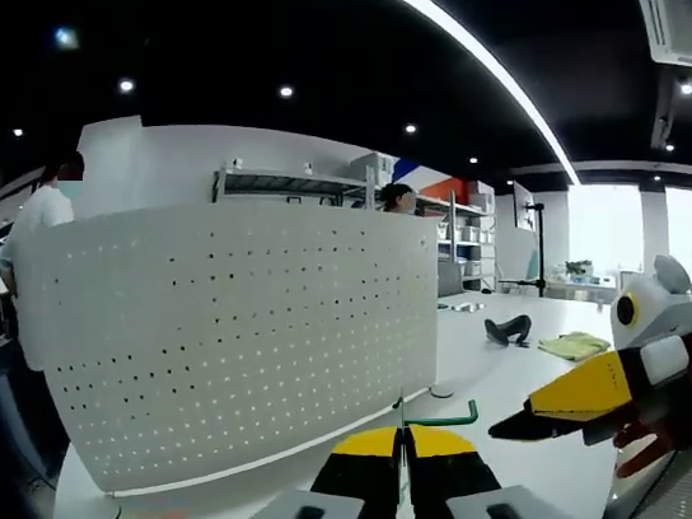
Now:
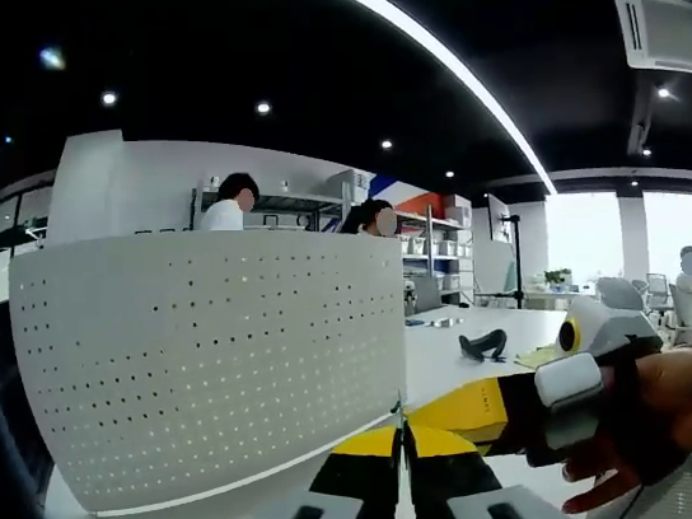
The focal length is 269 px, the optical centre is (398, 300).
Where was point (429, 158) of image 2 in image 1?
[453, 143]
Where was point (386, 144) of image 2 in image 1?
[409, 128]
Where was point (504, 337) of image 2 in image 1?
[528, 323]
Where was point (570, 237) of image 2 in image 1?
[592, 228]
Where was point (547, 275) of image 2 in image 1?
[568, 265]
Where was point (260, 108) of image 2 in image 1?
[282, 92]
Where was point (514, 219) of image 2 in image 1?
[538, 207]
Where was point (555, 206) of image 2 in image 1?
[577, 197]
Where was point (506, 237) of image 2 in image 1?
[530, 225]
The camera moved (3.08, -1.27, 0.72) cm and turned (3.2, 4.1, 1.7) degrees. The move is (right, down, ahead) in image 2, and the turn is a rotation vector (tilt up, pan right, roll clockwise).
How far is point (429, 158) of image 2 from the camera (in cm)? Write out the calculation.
Match in image 1: (453, 143)
Lens distortion: too large to triangulate
Depth by eye ≈ 396.7 cm
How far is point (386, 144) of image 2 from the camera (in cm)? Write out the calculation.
Match in image 1: (409, 128)
Lens distortion: too large to triangulate
Depth by eye ≈ 334.8 cm
